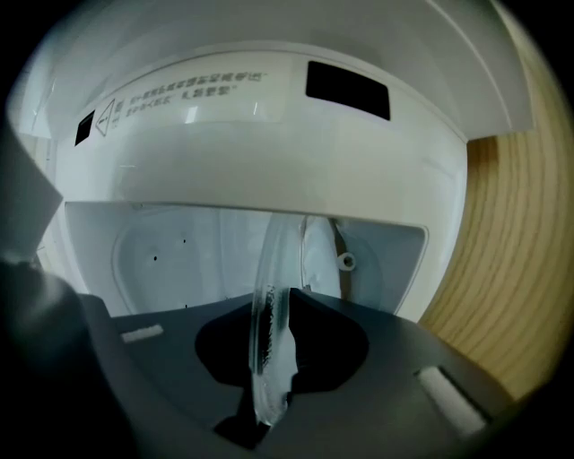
Q: Is the distance from the camera to the spot at column 249, row 282 smaller than the distance from the camera to the spot at column 204, row 313? Write 1 for yes and 0 for no.
A: 0
Q: Depth-wise, which is further back, the spot at column 247, row 298 or the spot at column 232, row 278? Tell me briefly.
A: That's the spot at column 232, row 278.
Q: Work out how far the spot at column 247, row 298 is from the spot at column 204, row 313. Tell me briefly.
A: About 0.031 m apart.
Q: What's the depth of the spot at column 243, row 310 in this frame? Tell me briefly.
A: 0.068 m.
Q: Tell me the distance from the viewpoint to the spot at column 259, row 223. Tell me briefly.
A: 0.296 m.
